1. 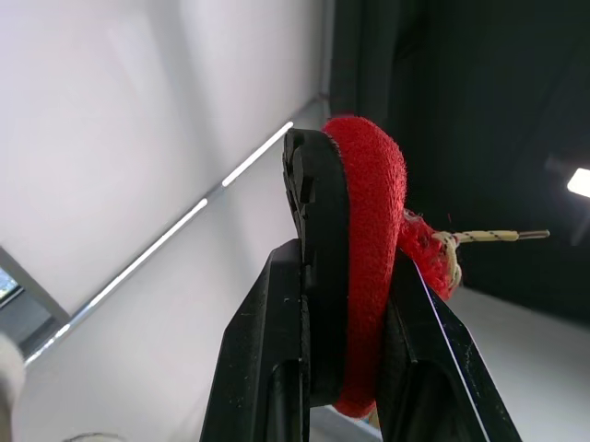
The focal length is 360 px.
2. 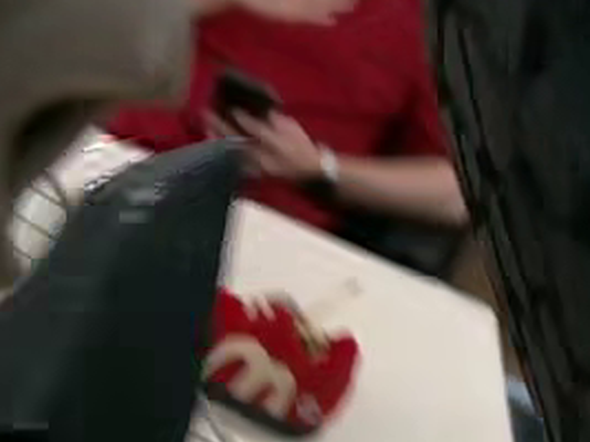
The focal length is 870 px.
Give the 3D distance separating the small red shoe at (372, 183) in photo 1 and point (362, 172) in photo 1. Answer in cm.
roughly 0.4 cm
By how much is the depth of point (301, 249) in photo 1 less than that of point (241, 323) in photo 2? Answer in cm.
47.2 cm
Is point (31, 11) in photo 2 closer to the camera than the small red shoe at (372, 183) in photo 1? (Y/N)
N
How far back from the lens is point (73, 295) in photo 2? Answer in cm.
roughly 7.1 cm
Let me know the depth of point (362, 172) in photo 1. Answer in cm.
roughly 7.2 cm
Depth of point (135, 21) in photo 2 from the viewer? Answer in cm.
roughly 22.6 cm
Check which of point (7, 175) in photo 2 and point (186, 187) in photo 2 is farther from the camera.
point (7, 175) in photo 2
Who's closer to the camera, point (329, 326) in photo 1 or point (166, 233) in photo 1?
point (329, 326) in photo 1
